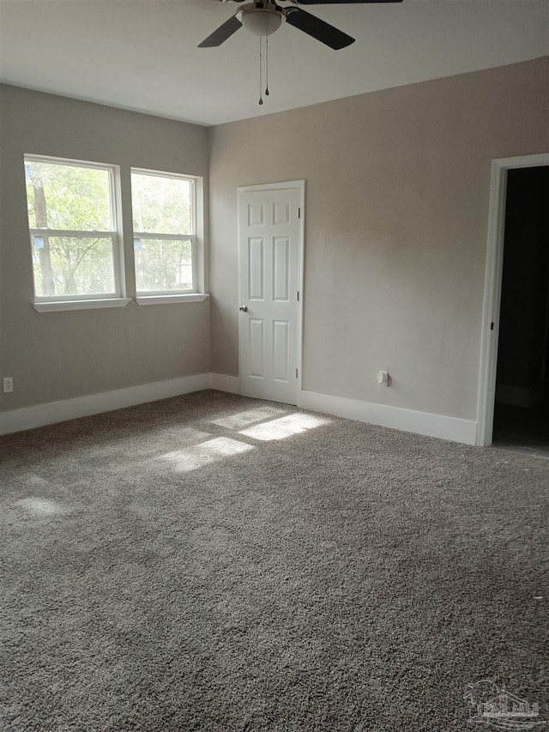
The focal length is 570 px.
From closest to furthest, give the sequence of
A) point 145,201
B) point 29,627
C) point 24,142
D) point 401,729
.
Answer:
point 401,729
point 29,627
point 24,142
point 145,201

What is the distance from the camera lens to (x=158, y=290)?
582cm

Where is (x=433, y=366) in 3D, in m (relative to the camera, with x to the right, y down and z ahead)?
(1.27, 0.01, 4.59)

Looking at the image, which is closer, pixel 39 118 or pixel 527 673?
pixel 527 673

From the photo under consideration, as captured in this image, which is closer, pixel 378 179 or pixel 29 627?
pixel 29 627

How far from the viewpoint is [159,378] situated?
586cm

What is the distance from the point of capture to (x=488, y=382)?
434 centimetres

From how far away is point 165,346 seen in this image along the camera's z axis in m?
5.88

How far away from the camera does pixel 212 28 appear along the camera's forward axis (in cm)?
328

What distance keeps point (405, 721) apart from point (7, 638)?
4.89 ft

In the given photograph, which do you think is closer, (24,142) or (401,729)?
(401,729)

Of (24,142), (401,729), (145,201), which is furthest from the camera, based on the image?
(145,201)

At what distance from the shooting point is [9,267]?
14.9ft

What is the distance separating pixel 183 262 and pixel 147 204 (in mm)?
703

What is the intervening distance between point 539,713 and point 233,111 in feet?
16.4

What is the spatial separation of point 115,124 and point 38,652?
4478 millimetres

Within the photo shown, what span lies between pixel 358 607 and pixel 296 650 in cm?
39

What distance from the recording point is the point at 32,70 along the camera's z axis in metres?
4.05

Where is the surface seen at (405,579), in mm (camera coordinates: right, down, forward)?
(598, 977, 2619)

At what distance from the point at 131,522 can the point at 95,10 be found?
2.76 metres

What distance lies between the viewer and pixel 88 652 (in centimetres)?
212

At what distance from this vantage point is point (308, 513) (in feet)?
10.8

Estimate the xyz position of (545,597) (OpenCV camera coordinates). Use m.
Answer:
(1.17, 1.00, 2.48)
